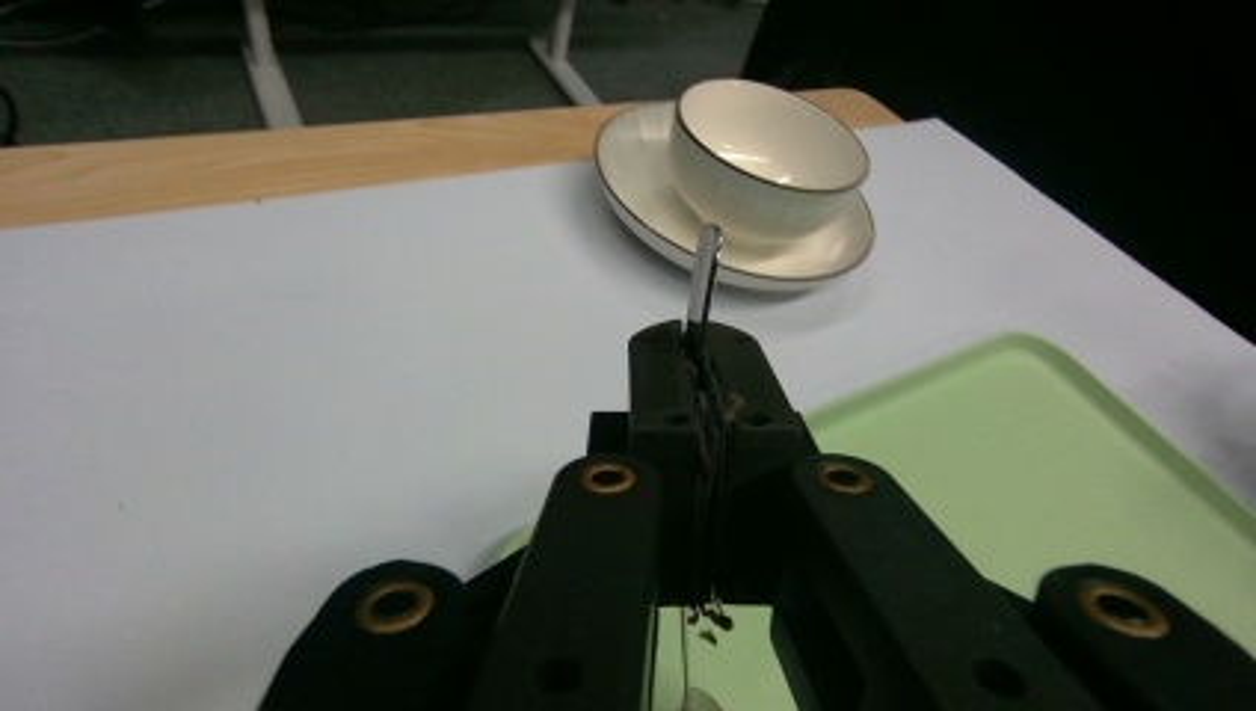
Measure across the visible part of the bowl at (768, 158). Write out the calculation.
Actual size ≈ 11.0 cm
Edges: (679, 101), (833, 216)
Apparent size = √((833 − 679)² + (216 − 101)²) = 192 px
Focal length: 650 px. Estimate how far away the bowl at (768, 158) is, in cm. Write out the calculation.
Depth = focal length × actual size ÷ apparent size = 650 × 11.0 ÷ 192 = 37.2 cm
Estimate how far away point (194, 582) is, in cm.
21.2
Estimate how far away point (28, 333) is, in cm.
25.7
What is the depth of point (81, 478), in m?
0.225
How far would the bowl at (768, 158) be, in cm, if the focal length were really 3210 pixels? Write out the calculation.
Depth = focal length × actual size ÷ apparent size = 3210 × 11.0 ÷ 192 = 183.9 cm
